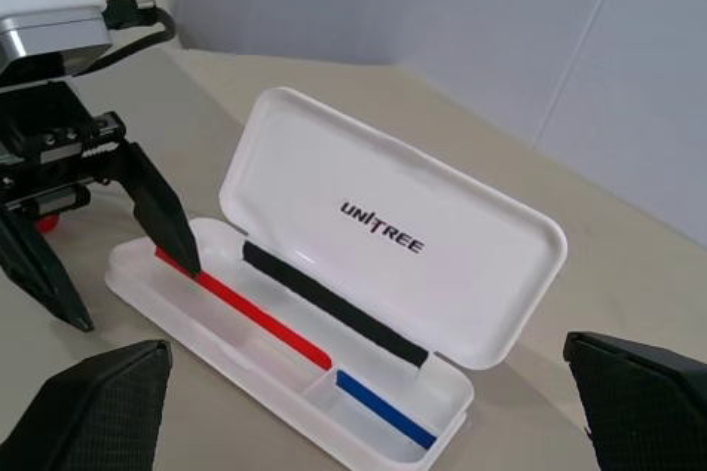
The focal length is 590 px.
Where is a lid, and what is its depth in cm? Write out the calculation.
Position in the image: (452, 263)
Endpoints: (237, 155), (534, 307)
Span in pixels = √((534 - 237)² + (307 - 155)²) = 334 px
True span ≈ 18.5 cm
Distance = focal length · true span / span in pixels = 590 · 18.5 / 334 = 32.7 cm
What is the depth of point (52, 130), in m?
0.256
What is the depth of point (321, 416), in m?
0.276
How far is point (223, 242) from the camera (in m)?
0.367
